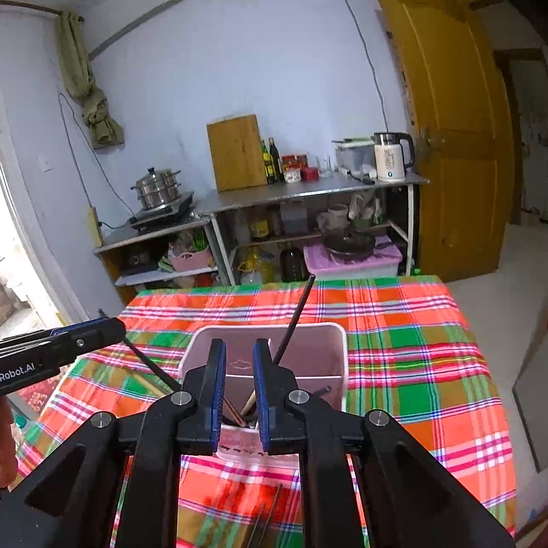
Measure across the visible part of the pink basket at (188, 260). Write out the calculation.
Actual span ~ 23.0 cm
Opposite edges: (171, 264), (212, 256)
Apparent span = sqrt((212 - 171)**2 + (264 - 256)**2) = 42 px
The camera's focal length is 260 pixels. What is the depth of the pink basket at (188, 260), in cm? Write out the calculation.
Depth = focal length * actual span / apparent span = 260 * 23.0 / 42 = 142.4 cm
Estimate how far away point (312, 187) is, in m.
1.186
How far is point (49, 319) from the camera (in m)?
1.744
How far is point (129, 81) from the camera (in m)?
1.245
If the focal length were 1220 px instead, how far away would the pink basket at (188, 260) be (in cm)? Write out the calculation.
Depth = focal length * actual span / apparent span = 1220 * 23.0 / 42 = 668.1 cm
